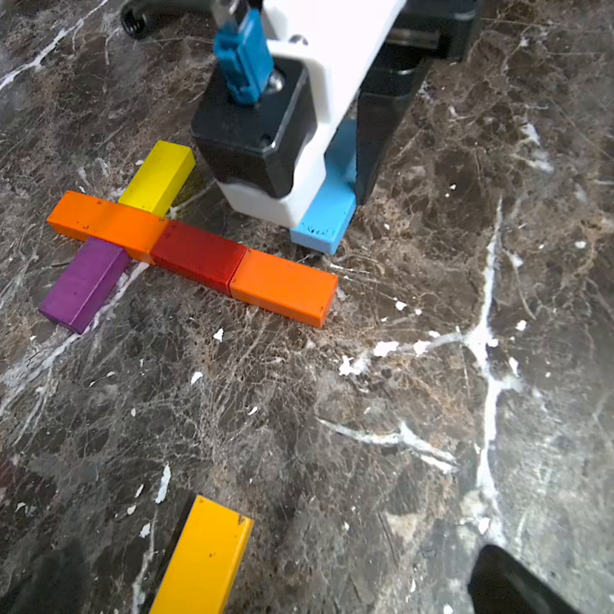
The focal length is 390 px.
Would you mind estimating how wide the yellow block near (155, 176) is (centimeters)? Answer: around 3.4 centimeters
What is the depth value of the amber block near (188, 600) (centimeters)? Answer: around 17.6 centimeters
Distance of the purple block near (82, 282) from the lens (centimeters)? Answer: around 25.5 centimeters
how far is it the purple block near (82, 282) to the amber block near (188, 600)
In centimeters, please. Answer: around 18.5 centimeters
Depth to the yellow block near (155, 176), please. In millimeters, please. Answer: around 285 millimeters
